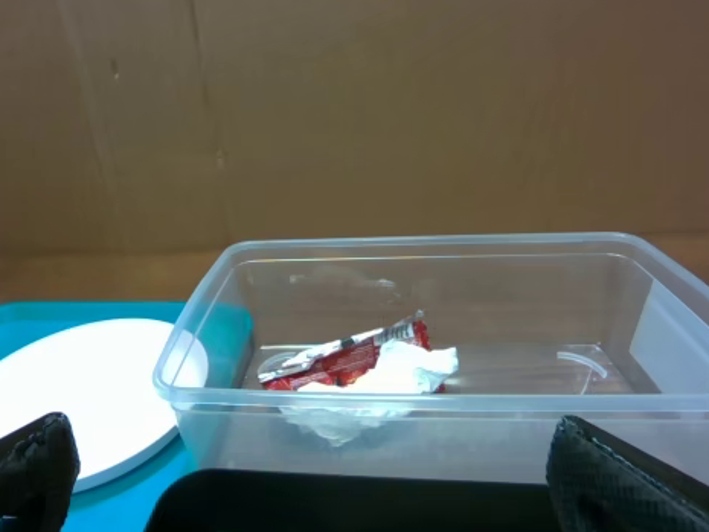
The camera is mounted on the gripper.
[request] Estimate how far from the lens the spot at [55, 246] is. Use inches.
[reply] 25.2 in
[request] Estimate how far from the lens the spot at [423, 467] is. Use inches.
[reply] 10.6 in
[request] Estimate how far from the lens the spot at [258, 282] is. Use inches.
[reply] 15.9 in
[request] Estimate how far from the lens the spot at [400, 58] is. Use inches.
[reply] 21.1 in
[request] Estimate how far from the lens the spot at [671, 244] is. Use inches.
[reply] 23.8 in
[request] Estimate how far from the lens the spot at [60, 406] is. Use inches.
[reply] 14.3 in
